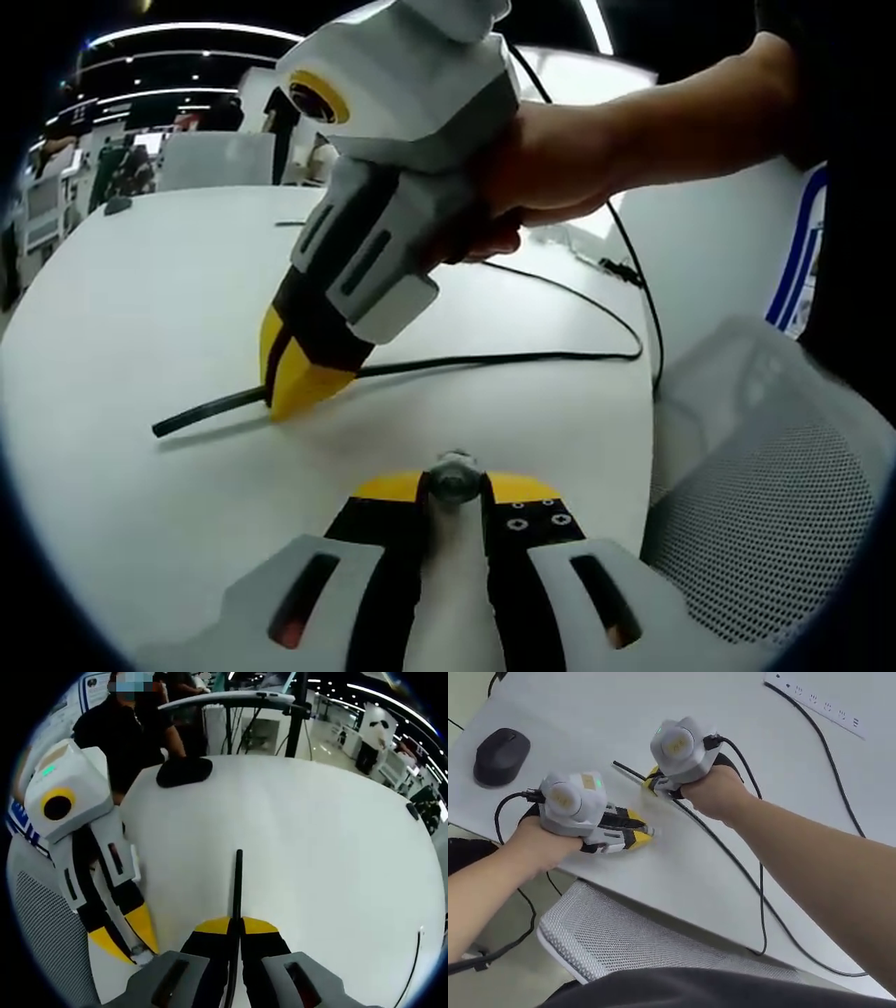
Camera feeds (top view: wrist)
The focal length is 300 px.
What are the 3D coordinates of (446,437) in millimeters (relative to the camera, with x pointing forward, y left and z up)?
(157, 4, -54)

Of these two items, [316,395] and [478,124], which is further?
[316,395]

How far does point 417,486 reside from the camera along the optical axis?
0.315ft

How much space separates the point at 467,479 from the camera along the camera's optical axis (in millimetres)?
113

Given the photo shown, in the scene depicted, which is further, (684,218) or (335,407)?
(684,218)

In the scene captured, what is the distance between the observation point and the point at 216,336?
0.507 feet

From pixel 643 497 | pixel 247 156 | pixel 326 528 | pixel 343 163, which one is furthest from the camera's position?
pixel 247 156

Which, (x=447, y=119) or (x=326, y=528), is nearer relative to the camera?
(x=447, y=119)

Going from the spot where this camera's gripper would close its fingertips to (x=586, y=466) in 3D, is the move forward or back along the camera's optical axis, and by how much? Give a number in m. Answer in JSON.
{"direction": "forward", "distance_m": 0.049}

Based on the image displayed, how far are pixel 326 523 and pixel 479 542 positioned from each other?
65 millimetres

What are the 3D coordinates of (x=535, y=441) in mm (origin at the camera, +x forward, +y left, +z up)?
(174, -52, -65)

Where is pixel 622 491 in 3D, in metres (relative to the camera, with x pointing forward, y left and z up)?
(0.151, -0.110, -0.099)

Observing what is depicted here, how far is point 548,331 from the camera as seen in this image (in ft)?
1.137

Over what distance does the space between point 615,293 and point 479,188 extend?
0.909 m

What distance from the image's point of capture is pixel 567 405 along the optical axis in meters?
0.220

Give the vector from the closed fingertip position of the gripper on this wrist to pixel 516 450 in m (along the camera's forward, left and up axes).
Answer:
(0.047, -0.034, -0.007)

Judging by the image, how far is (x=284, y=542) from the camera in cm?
7.8

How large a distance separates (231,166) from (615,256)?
2536 mm

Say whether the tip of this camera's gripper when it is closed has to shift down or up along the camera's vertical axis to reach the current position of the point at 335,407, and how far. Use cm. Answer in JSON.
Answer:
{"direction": "up", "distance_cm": 2.2}

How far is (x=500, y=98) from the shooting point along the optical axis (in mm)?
72

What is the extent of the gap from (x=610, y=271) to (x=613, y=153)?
5.407 ft

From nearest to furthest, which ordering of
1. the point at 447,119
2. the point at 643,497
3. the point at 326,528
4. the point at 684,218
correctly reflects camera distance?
the point at 447,119, the point at 326,528, the point at 643,497, the point at 684,218

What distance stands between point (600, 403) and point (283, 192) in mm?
954

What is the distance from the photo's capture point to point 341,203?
0.366 ft

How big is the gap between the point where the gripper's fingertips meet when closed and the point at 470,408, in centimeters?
7.2

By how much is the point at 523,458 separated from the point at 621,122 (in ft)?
0.589

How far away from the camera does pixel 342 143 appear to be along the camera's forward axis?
0.310ft
